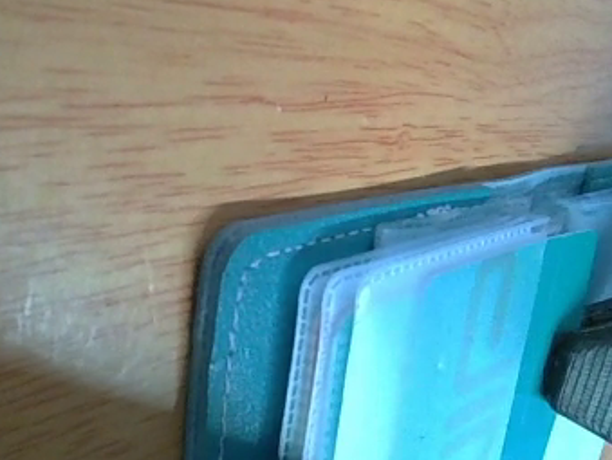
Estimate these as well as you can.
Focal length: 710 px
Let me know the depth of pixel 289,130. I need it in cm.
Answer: 8.3cm from the camera.
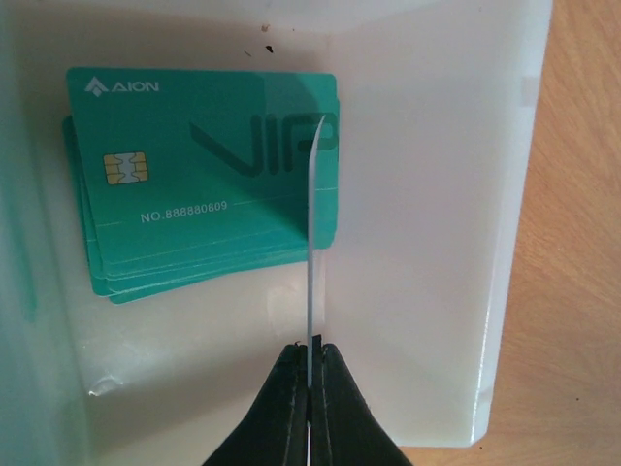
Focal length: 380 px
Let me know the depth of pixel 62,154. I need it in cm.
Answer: 10.7cm from the camera.
